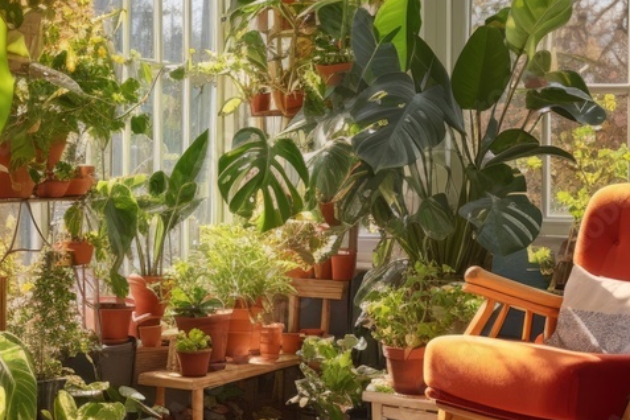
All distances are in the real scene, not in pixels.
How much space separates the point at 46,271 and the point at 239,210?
763 millimetres

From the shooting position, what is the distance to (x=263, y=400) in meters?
5.12

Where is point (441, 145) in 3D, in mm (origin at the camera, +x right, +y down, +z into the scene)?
(553, -280, 5282)

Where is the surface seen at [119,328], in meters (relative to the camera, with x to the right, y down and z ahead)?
(-0.69, 0.42, 4.30)

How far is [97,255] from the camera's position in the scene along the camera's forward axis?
4.07 metres

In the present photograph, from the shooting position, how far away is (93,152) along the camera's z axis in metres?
4.42

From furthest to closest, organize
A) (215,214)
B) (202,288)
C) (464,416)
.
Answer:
(215,214)
(202,288)
(464,416)

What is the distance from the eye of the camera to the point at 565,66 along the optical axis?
5341mm

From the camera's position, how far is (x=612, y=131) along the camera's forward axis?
17.4ft

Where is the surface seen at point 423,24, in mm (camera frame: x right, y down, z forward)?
(499, -856, 5563)

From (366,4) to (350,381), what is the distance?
5.64 feet

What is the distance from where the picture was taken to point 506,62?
4.70 metres

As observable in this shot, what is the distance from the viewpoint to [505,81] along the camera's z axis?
4.68 meters

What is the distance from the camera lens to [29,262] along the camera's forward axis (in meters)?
4.15

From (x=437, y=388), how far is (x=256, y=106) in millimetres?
1617

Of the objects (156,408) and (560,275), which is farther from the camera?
(560,275)

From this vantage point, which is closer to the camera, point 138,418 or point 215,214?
point 138,418

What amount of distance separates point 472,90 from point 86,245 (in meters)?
1.64

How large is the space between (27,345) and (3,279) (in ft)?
0.72

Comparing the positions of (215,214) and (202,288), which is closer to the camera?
(202,288)

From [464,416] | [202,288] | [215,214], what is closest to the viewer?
[464,416]

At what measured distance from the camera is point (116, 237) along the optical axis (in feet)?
12.7

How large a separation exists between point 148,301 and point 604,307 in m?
1.69
